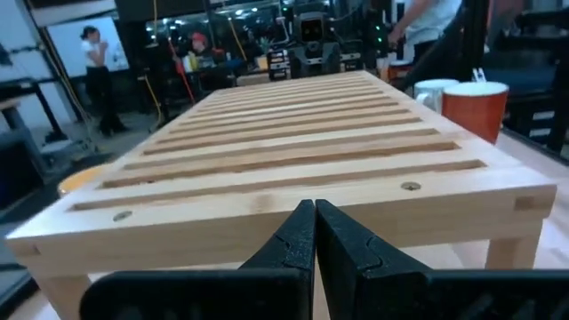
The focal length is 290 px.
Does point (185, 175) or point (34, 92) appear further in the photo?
point (34, 92)

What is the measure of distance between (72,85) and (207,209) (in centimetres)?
615.4

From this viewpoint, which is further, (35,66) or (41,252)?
(35,66)

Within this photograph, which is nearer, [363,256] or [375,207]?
[363,256]

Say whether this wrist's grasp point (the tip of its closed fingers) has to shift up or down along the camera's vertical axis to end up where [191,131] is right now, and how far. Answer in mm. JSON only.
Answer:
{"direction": "up", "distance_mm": 50}

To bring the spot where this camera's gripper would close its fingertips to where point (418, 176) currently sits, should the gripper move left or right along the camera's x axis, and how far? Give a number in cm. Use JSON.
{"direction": "right", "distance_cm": 5.8}

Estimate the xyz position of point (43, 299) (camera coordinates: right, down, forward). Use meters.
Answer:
(-0.292, 0.164, 0.341)

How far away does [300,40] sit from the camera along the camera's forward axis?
1.850 feet

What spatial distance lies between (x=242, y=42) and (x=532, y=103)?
491.9 centimetres

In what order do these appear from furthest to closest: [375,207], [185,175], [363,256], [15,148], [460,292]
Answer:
[15,148] → [185,175] → [375,207] → [363,256] → [460,292]

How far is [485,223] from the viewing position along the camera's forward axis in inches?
5.26

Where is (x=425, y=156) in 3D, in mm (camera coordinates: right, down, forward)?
(81, -3, 168)

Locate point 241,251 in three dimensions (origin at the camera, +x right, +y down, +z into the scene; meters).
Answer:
(-0.022, 0.043, 0.140)

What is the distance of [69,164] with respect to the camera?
3856mm

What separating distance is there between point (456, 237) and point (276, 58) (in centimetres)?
50.0

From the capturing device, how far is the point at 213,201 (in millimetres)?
150

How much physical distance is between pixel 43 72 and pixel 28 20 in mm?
739

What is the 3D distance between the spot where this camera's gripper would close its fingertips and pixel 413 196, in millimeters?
53

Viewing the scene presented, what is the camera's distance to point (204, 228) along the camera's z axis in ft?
0.449

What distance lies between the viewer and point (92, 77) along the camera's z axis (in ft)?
16.044

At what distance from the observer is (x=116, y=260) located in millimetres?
148

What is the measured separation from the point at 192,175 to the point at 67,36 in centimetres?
607.8

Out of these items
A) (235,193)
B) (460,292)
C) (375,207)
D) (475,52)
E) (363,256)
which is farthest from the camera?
(475,52)

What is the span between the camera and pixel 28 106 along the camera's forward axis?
14.192ft

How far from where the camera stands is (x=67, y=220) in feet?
0.508

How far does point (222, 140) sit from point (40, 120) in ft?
18.896

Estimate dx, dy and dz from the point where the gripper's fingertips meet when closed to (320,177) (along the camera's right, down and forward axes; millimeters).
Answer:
(8, -11, 50)
